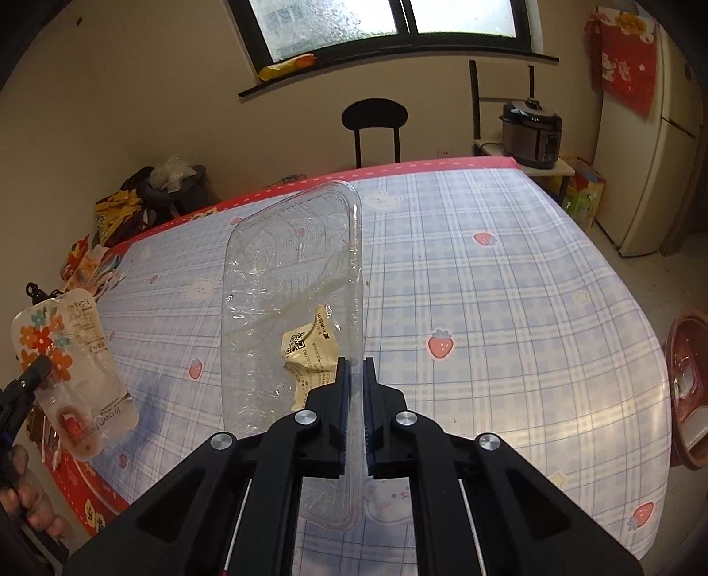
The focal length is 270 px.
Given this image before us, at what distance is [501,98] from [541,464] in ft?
4.707

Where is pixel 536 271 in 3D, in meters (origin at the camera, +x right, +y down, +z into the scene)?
(0.212, -0.027, 0.261)

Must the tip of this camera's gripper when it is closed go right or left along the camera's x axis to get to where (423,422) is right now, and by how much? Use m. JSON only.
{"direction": "right", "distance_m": 0.020}

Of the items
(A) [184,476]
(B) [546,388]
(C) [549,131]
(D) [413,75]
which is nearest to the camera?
(A) [184,476]

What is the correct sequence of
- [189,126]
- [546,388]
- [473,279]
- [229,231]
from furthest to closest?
1. [189,126]
2. [229,231]
3. [473,279]
4. [546,388]

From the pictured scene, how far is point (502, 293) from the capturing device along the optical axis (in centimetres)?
25.7

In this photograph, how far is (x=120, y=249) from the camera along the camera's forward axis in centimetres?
66.3

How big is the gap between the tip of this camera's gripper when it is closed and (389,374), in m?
0.120

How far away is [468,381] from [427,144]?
126.3 cm

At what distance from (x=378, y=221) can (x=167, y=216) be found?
1.135m

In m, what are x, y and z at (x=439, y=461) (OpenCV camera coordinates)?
(0.022, 0.041, 0.056)

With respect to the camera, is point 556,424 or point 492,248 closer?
point 556,424

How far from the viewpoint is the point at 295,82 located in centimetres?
88.2

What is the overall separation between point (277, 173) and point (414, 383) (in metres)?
1.281

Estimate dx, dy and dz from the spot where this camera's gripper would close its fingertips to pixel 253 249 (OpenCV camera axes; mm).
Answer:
(-64, -65, 34)

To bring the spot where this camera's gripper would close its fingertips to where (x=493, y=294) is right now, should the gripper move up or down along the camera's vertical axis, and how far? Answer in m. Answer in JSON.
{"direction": "up", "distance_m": 0.037}

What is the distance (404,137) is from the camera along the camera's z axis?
1.123 metres

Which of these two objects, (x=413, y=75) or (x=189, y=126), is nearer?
(x=413, y=75)

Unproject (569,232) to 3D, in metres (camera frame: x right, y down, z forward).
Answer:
(0.276, -0.079, 0.259)

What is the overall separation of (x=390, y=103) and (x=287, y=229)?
82.8 cm

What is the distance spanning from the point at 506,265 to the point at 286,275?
9.86 inches

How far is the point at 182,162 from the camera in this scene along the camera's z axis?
0.957 metres

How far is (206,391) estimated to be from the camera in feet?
0.901

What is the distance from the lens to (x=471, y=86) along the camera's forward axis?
88.6 centimetres

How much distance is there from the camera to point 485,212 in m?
0.337

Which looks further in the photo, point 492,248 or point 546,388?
point 492,248

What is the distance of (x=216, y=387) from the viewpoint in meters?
0.276
